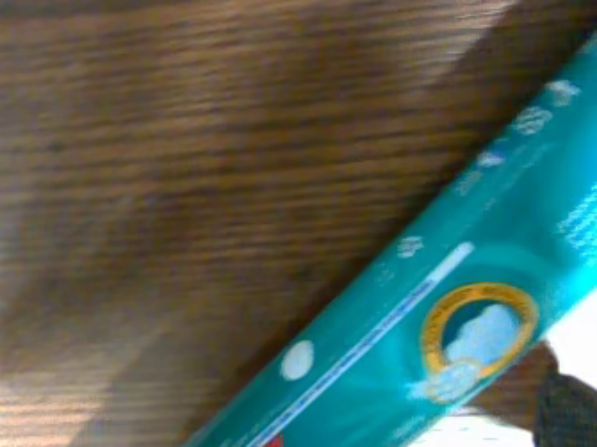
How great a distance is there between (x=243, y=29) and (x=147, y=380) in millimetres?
62

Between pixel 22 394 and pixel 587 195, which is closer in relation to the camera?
pixel 587 195

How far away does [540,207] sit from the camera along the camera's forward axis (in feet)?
0.25

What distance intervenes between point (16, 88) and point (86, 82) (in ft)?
0.04

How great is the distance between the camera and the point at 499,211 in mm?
78

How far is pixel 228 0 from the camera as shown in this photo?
0.263ft

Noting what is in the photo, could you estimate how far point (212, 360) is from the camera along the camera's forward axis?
0.327 feet

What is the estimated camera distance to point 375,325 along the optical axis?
0.08 m

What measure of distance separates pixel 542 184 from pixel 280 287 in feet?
0.14

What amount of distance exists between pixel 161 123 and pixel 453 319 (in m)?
0.05

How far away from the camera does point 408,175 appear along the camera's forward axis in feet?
0.30

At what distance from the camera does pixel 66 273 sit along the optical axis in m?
0.09

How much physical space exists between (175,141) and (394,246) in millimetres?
36

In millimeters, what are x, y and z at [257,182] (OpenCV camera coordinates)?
(-7, -6, 89)

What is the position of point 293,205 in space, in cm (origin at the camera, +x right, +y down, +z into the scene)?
(-0.1, -0.3, 9.1)

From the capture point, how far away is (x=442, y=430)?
106 millimetres

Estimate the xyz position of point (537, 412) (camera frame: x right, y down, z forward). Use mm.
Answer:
(40, 32, 105)

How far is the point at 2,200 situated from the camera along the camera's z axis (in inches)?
3.46

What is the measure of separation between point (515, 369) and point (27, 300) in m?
0.08

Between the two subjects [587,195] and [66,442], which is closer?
[587,195]
